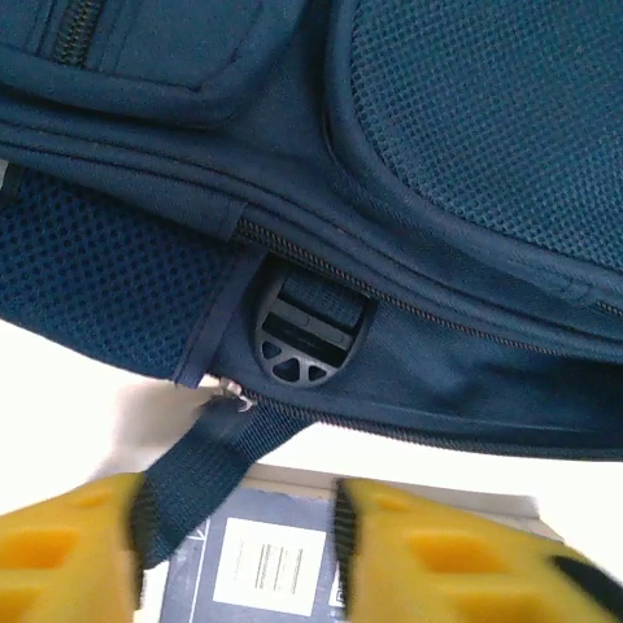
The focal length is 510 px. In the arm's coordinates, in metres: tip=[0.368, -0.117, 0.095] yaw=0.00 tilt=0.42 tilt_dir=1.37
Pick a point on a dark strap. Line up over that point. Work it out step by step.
Dark strap: pixel (252, 434)
Going straight down, the gripper lands at: (222, 411)
Offset right in the picture ~ 0.010 m
Offset up in the picture ~ -0.007 m
Picture right, in the arm's axes = (cos(yaw), sin(yaw)) = (cos(0.00), sin(0.00)) = (1.000, 0.000)
Picture up, in the arm's axes = (-sin(yaw), cos(yaw)) = (0.000, 1.000)
Move = offset right * picture right + offset up * picture up = 0.010 * (1.000, 0.000) + (-0.007) * (0.000, 1.000) = (0.010, -0.007) m
Goal = tip + move = (0.368, -0.117) + (0.010, -0.007) = (0.378, -0.124) m
Length of the move = sqrt(0.010**2 + (-0.007)**2) = 0.012 m
Lined up before the move (within 0.02 m)? 0.012 < 0.02, so yes
